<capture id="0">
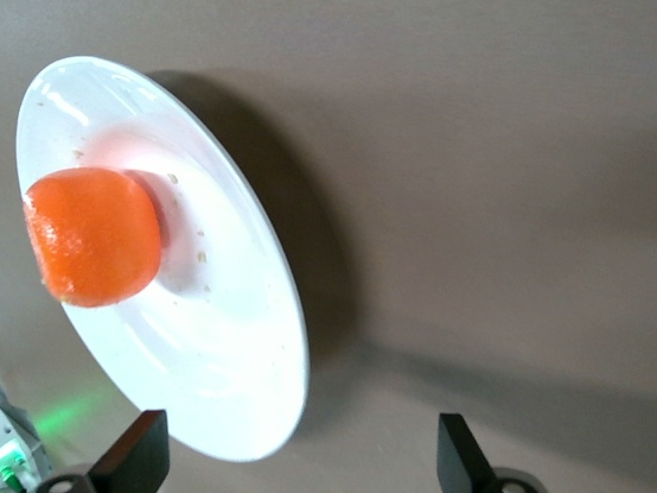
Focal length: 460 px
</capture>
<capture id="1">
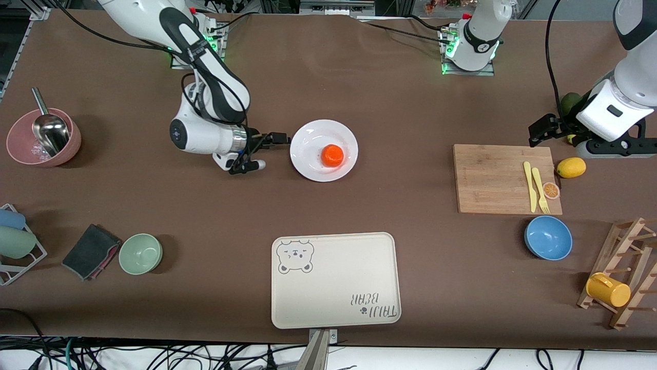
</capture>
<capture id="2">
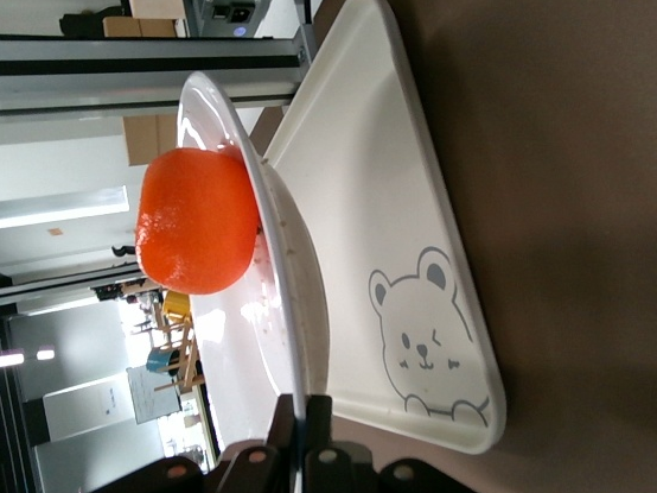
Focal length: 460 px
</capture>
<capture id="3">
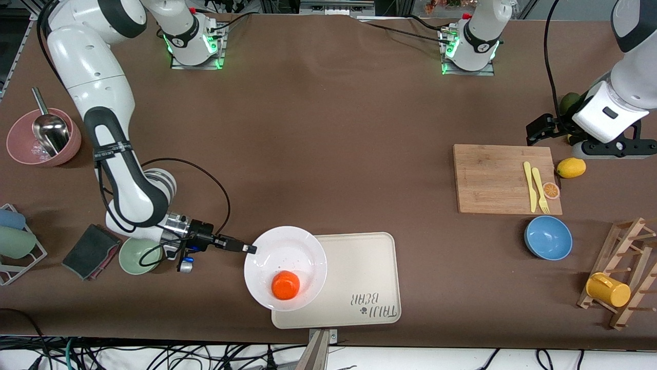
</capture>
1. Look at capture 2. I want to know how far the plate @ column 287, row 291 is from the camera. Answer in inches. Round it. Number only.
6
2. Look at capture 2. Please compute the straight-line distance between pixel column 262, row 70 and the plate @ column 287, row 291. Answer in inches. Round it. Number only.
10
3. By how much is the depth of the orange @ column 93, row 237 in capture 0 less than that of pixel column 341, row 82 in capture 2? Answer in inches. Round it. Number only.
4
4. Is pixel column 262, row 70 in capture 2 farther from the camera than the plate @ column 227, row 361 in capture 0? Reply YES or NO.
YES
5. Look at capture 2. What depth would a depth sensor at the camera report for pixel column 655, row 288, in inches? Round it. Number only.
6
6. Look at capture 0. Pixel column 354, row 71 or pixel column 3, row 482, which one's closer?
pixel column 354, row 71
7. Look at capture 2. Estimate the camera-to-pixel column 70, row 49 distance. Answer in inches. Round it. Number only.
12
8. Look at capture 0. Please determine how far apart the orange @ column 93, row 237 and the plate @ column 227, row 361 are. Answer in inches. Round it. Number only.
4
